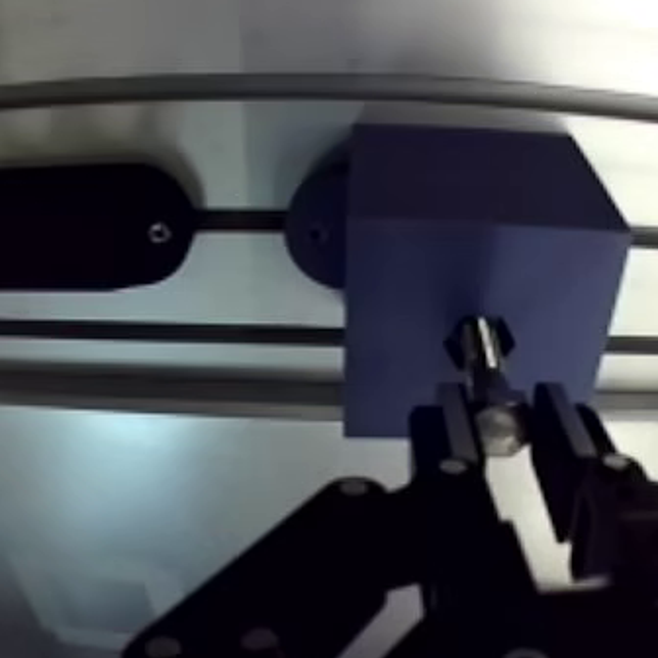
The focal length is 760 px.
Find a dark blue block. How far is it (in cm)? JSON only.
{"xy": [488, 230], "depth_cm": 18.8}
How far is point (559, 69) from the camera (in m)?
0.23
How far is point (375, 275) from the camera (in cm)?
19.4
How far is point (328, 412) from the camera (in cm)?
30.5
